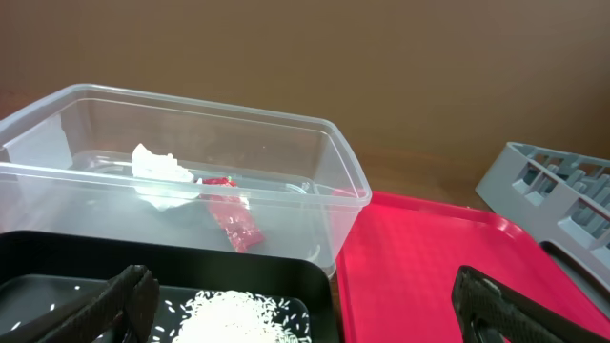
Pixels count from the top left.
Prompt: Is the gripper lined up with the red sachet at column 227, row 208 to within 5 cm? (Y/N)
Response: N

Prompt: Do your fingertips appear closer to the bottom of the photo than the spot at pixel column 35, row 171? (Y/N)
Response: Y

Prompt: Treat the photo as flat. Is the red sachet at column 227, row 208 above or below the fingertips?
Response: above

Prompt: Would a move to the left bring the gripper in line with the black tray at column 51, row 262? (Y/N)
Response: Y

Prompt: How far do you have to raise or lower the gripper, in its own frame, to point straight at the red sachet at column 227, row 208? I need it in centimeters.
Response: 6.5 cm down

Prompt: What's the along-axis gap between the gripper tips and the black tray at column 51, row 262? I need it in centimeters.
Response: ~11.8 cm

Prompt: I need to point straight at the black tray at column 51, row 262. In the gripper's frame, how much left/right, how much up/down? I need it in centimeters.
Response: 20.5 cm to the left; 10.2 cm down

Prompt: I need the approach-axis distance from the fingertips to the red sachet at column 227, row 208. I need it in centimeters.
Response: ~14.3 cm

